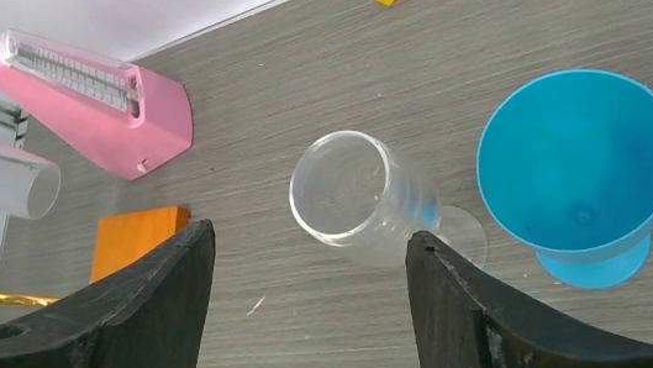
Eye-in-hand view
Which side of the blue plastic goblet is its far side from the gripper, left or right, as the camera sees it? Right.
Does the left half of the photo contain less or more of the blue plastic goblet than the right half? Less.
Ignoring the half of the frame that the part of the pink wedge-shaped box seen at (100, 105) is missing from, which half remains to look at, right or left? Left.
